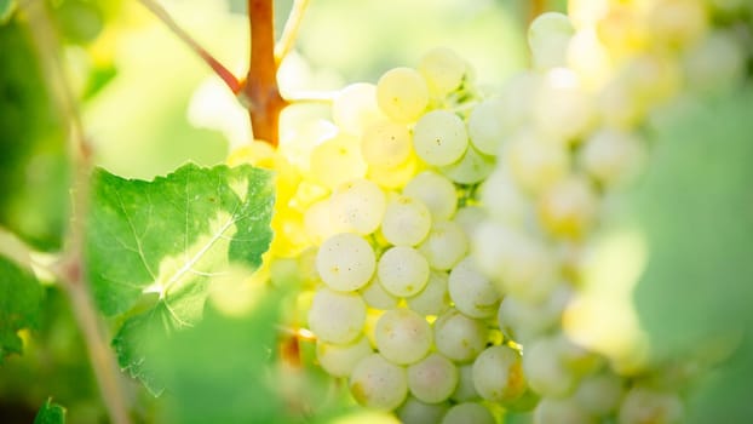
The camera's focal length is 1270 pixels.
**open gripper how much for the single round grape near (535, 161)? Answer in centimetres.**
about 1.4 centimetres

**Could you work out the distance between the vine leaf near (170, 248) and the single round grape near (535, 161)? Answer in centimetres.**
about 11.6 centimetres

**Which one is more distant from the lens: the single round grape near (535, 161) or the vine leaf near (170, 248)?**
the vine leaf

